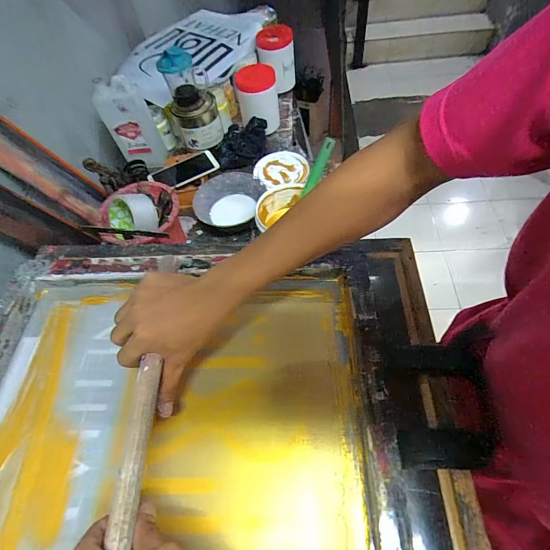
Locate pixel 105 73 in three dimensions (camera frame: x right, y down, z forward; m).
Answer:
(-0.485, -0.575, 0.937)

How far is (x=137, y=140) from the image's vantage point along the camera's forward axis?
808 millimetres

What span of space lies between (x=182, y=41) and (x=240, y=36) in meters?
0.190

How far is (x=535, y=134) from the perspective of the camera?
21.3 cm

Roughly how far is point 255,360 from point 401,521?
216mm

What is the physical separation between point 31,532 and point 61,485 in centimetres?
4.3

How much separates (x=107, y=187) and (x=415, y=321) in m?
0.626

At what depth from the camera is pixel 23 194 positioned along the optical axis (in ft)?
1.964

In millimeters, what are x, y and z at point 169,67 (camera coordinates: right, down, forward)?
(-224, -441, 697)

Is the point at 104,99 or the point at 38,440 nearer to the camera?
the point at 38,440

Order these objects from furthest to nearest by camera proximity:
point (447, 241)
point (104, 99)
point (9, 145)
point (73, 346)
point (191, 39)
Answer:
point (447, 241) → point (191, 39) → point (104, 99) → point (9, 145) → point (73, 346)

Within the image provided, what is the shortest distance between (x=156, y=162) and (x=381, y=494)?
852 mm

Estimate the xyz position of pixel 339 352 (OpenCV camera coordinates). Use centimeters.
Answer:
(8.1, 9.8, 41.3)

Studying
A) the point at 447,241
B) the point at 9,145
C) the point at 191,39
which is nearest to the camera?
the point at 9,145

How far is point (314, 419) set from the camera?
0.375 m

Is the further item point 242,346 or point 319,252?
point 242,346

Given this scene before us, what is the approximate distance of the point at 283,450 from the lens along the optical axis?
1.192ft

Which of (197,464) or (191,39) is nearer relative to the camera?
(197,464)

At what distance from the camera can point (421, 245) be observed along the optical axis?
1624 millimetres

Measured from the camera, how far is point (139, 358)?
1.055 ft

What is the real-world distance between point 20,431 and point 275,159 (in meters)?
0.687

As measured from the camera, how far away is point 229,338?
43.0 cm

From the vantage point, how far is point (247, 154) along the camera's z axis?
84.5 cm
